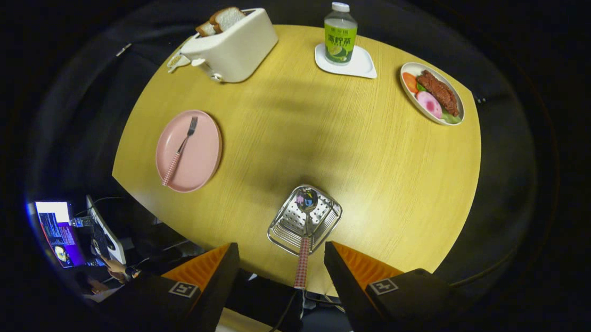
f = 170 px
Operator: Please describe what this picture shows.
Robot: A wide-angle view from above a gripper shows a light wooden table holding several kitchen and food items, with dark surroundings beyond it.
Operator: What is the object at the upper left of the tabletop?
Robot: A white toaster containing bread.
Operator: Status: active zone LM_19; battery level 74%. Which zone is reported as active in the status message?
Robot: The active zone is LM_19.
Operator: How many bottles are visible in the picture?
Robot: There is one bottle.
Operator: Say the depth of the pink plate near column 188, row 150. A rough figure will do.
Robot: about 35cm
